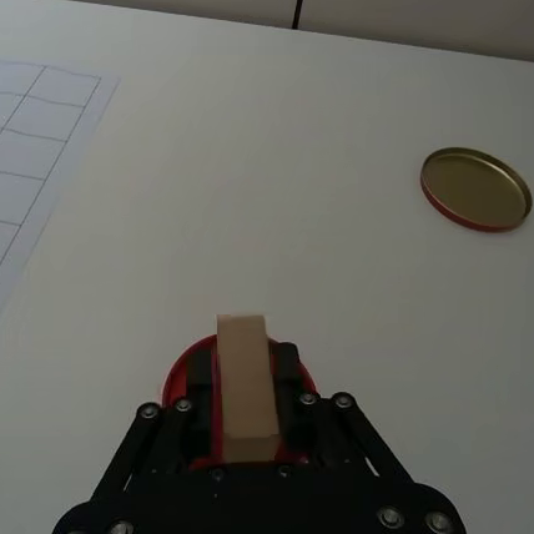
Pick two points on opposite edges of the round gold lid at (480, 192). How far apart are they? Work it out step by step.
Real span ~ 6.7 cm
Opposite edges: (423, 164), (527, 215)
Span in the image = sqrt((527 - 423)**2 + (215 - 164)**2) = 116 px
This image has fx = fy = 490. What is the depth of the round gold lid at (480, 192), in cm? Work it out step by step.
Depth = focal length * real span / span in the image = 490 * 6.7 / 116 = 28.3 cm
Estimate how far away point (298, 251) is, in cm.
26.3
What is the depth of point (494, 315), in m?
0.252
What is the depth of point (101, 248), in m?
0.251
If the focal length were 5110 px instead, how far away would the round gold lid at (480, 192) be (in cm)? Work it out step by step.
Depth = focal length * real span / span in the image = 5110 * 6.7 / 116 = 295.1 cm
